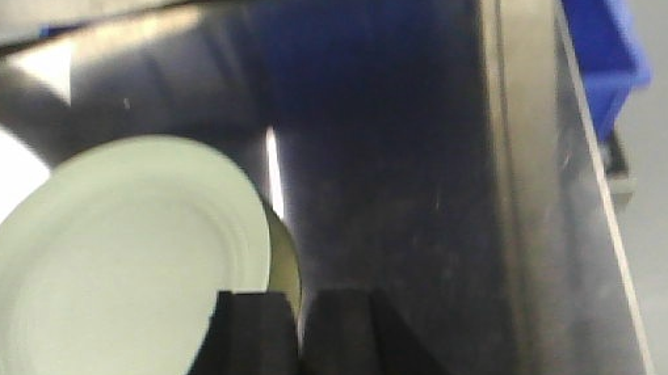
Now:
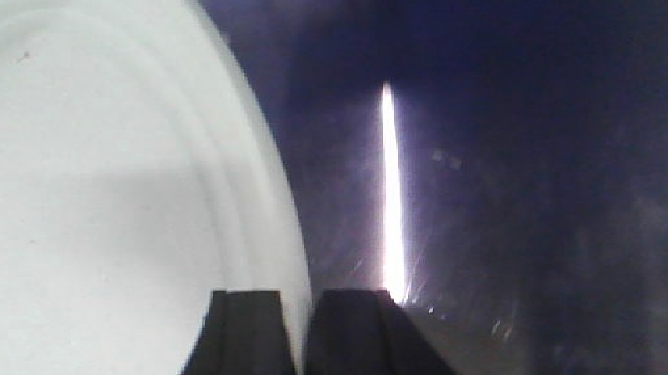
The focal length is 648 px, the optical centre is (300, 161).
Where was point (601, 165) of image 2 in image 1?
[376, 191]
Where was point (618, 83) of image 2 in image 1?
[389, 141]
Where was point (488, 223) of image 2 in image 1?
[306, 229]
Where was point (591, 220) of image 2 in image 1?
[368, 225]
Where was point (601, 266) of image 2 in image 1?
[372, 252]
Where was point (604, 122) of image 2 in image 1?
[379, 165]
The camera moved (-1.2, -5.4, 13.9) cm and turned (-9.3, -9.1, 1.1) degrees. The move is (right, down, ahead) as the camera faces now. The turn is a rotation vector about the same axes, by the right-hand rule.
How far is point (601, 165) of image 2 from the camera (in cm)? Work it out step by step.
Match in image 1: (376, 191)
Lens distortion: small
With the camera's turn undone = (376, 191) rotated by (9.3, 9.1, -1.1) degrees = (484, 82)
Parallax in x = 484 − 601 = -117 px
Pixels from centre = 484 − 300 = 184 px
Depth = (focal length × move right − pixels from centre × move ahead) / parallax = (648 × (-1.2) − 184 × 13.9) / (-117) = (-777.6 − 2557.6) / (-117) = -3335.2 / (-117) = 28.5 cm
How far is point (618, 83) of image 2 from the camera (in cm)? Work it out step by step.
Match in image 1: (389, 141)
Lens distortion: small
With the camera's turn undone = (389, 141) rotated by (9.3, 9.1, -1.1) degrees = (499, 29)
Parallax in x = 499 − 618 = -119 px
Pixels from centre = 499 − 300 = 199 px
Depth = (focal length × move right − pixels from centre × move ahead) / parallax = (648 × (-1.2) − 199 × 13.9) / (-119) = (-777.6 − 2766.1) / (-119) = -3543.7 / (-119) = 29.8 cm
